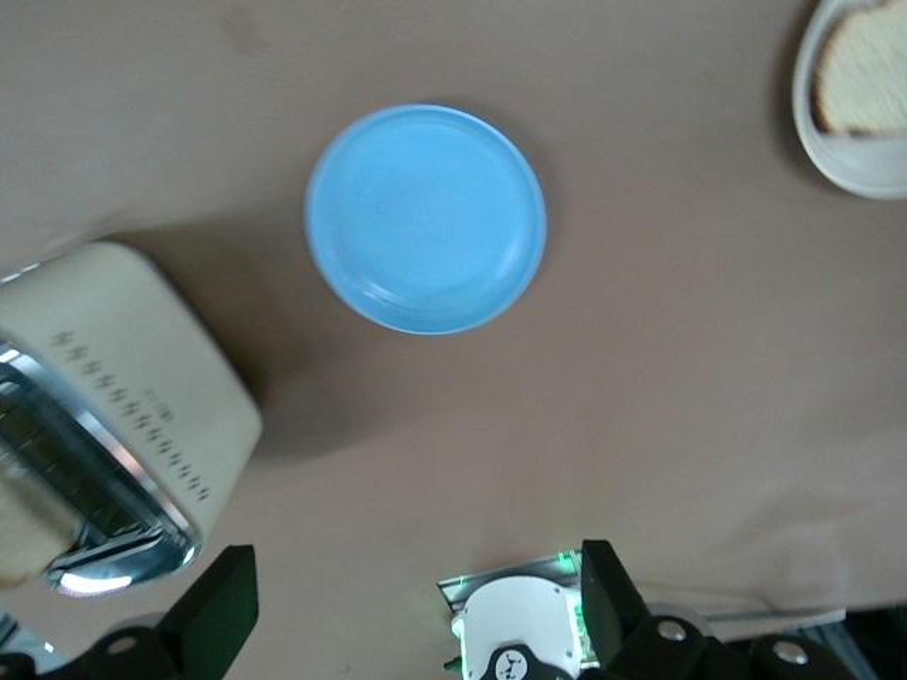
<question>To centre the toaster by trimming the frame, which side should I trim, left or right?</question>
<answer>right</answer>
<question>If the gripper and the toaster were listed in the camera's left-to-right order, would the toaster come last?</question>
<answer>no</answer>
